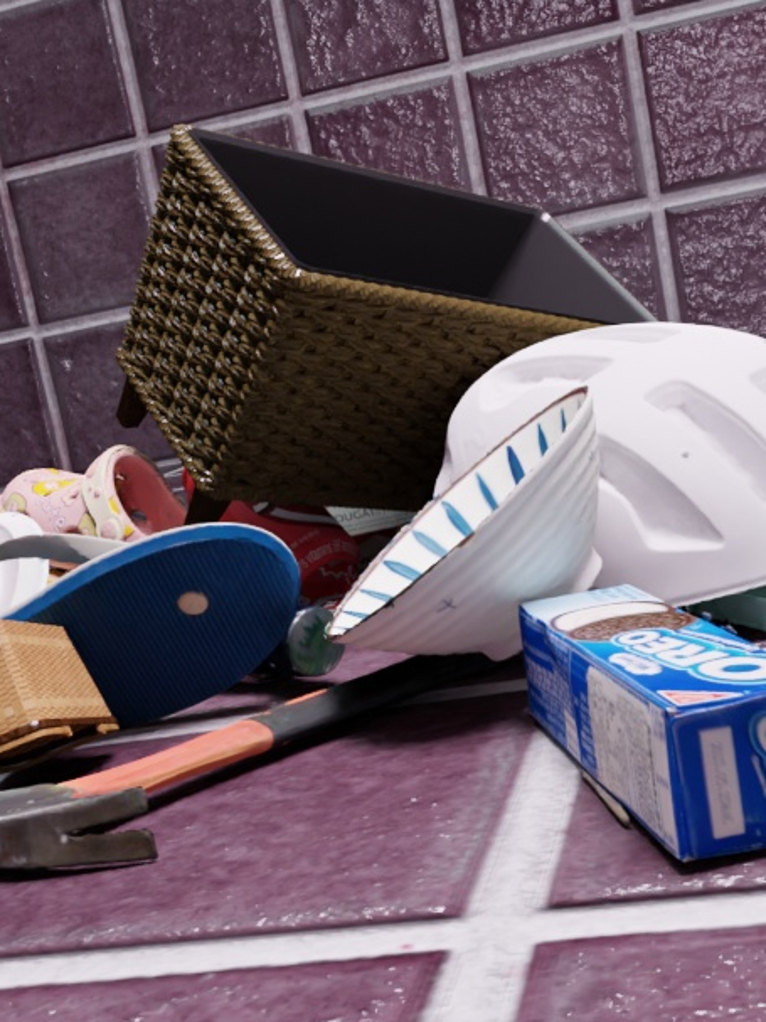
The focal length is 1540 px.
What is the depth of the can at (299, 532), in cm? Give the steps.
Endpoints: (232, 502), (334, 601)
Real size ≈ 10.2 cm
Apparent size = √((334 − 232)² + (601 − 502)²) = 142 px
Depth = focal length × real size / apparent size = 1540 × 10.2 / 142 = 110.6 cm
